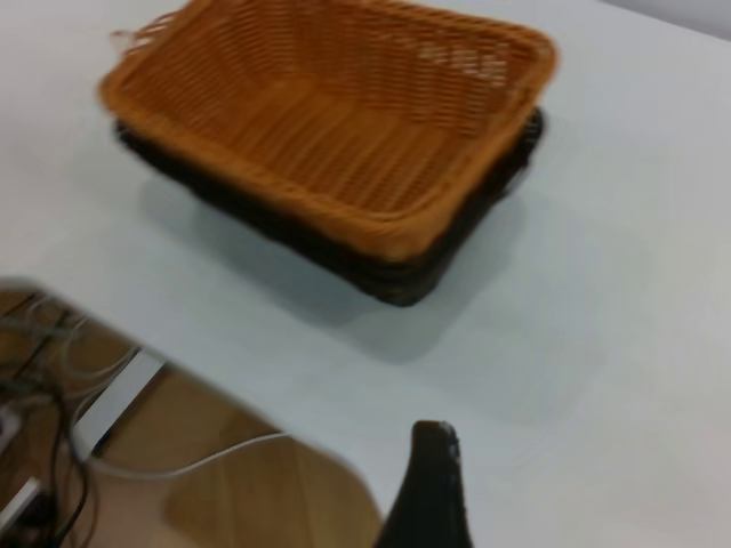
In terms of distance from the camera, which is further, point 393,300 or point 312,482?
point 312,482

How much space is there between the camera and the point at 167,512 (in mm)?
1396

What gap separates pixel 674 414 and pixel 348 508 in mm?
984

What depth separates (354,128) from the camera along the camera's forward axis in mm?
596

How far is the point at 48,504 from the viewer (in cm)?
138.6

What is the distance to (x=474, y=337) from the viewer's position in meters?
0.539

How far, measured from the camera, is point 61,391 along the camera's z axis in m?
1.562

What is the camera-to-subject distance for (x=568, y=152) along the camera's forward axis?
642mm

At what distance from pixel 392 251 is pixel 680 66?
43.9 centimetres

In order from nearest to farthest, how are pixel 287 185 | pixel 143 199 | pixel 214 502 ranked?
1. pixel 287 185
2. pixel 143 199
3. pixel 214 502

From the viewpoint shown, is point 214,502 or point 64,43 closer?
point 64,43

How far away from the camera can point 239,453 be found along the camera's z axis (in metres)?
1.453

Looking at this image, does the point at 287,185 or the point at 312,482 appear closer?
the point at 287,185

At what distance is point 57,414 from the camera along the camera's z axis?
5.018ft

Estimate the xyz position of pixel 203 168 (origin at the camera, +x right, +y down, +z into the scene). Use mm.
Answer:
(-110, -79, 492)

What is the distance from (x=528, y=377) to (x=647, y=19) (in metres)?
0.453

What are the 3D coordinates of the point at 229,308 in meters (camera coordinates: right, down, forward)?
(-0.106, 0.023, 0.564)

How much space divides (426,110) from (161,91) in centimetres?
21.7

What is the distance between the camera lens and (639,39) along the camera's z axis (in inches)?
28.63

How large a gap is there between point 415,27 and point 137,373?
1.211 m

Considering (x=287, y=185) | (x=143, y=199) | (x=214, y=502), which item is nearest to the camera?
(x=287, y=185)

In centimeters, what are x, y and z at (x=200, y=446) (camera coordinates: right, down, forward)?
(-33.4, 35.1, 146.7)

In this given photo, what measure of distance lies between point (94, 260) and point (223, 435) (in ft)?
3.108
